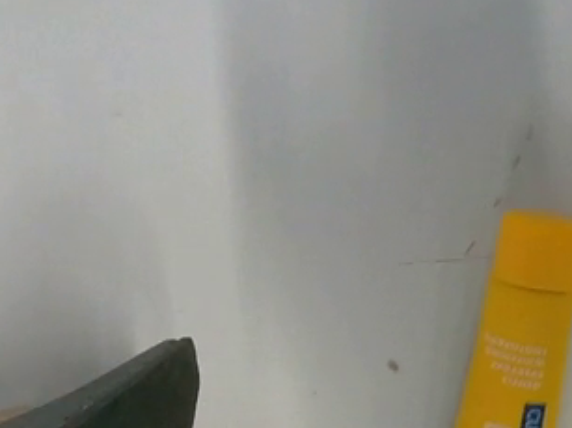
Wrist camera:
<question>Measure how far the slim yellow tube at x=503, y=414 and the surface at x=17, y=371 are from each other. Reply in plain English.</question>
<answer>About 23.3 centimetres apart.</answer>
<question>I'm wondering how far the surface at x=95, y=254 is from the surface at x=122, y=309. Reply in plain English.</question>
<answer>It comes to 2.7 centimetres.</answer>
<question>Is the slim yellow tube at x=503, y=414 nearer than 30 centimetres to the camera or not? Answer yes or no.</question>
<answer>yes</answer>
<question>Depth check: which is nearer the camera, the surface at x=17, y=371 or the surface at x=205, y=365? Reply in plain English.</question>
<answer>The surface at x=205, y=365 is nearer the lens.</answer>
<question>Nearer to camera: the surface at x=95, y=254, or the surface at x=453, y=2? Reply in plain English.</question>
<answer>The surface at x=453, y=2 sits closer.</answer>
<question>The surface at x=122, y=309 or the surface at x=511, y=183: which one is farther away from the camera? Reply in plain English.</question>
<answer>the surface at x=122, y=309</answer>
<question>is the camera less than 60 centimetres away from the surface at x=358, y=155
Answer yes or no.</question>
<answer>yes</answer>
